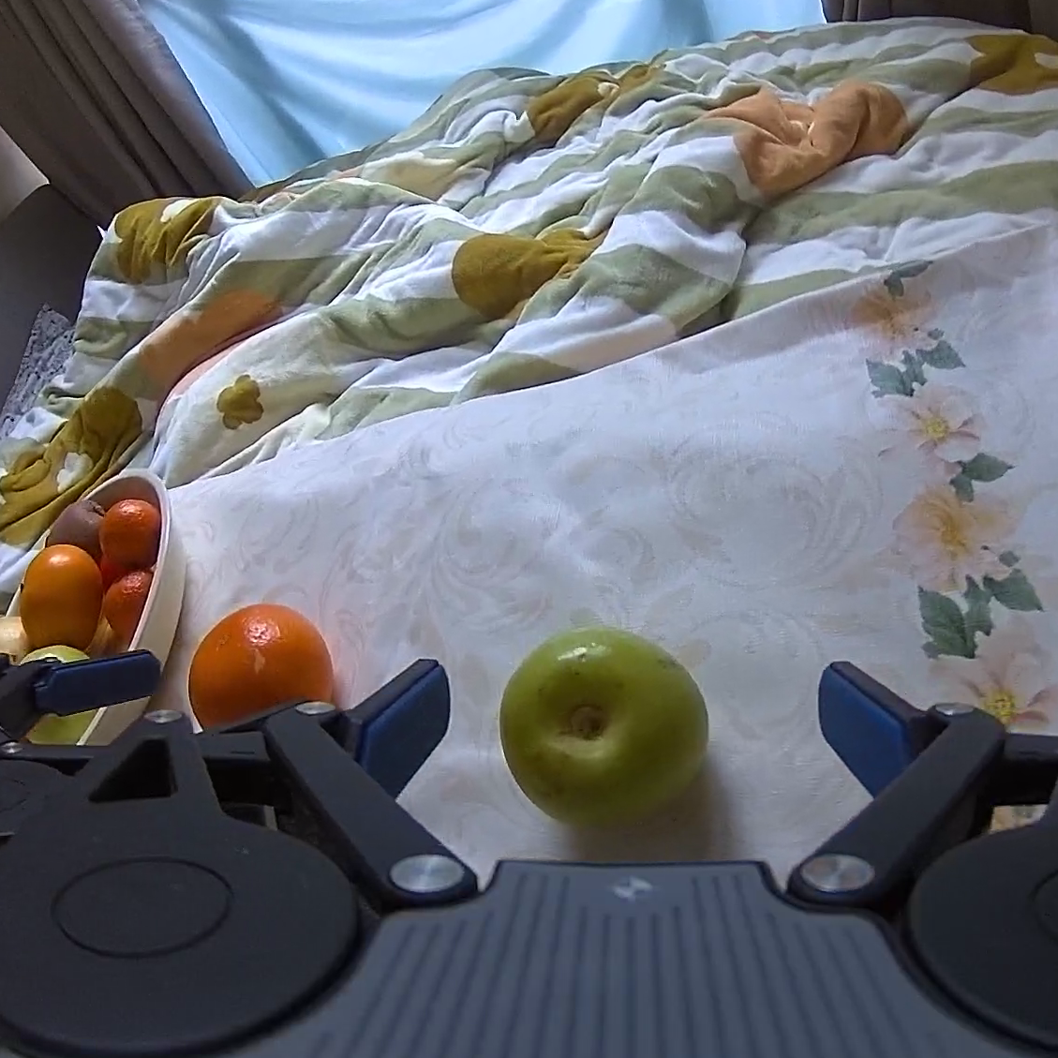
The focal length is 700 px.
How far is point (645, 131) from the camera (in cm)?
76.7
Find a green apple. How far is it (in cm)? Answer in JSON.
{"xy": [602, 714], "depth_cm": 15.0}
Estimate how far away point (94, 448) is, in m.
0.809
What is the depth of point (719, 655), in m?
0.193
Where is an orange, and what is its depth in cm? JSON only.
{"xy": [263, 655], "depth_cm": 20.1}
